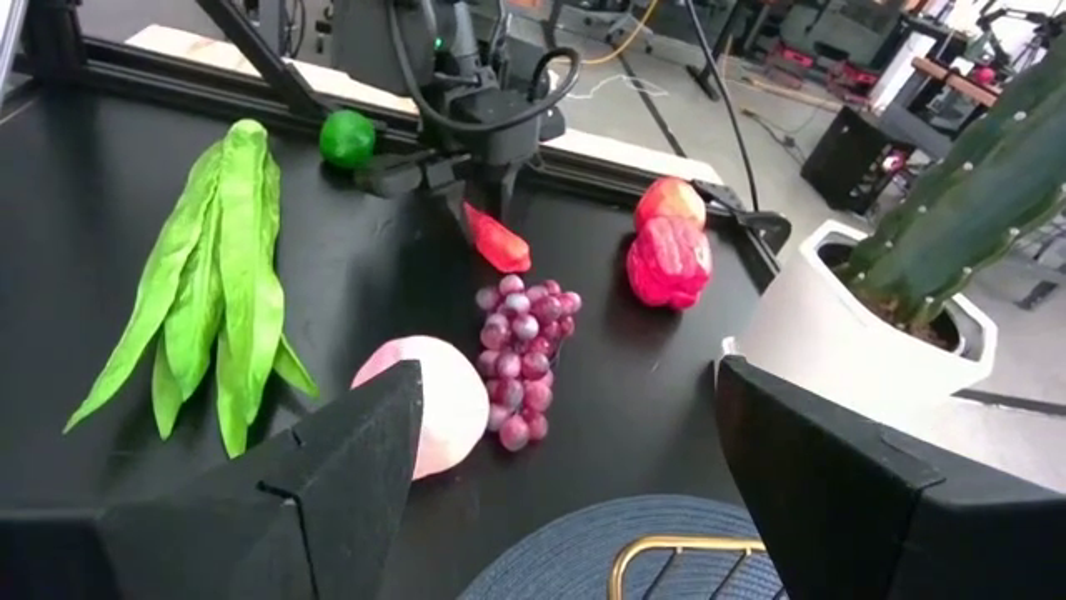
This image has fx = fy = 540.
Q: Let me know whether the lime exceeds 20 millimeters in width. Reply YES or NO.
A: YES
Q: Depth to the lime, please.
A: 494 millimeters
